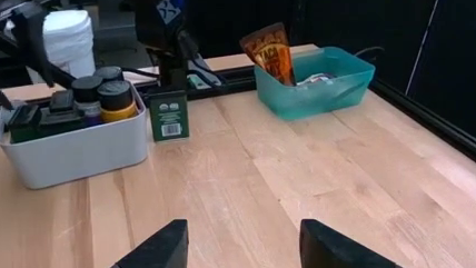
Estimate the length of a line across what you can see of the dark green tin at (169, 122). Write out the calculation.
Real size ≈ 7.7 cm
Opposite edges: (166, 92), (172, 139)
Apparent size = √((172 − 166)² + (139 − 92)²) = 47 px
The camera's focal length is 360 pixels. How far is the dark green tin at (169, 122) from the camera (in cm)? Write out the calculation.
Distance = focal length × real size / apparent size = 360 × 7.7 / 47 = 59.0 cm
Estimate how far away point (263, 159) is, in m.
0.533
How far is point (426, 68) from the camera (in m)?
1.514
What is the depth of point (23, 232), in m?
0.433
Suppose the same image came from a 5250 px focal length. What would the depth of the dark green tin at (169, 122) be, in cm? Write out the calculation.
Distance = focal length × real size / apparent size = 5250 × 7.7 / 47 = 860.1 cm
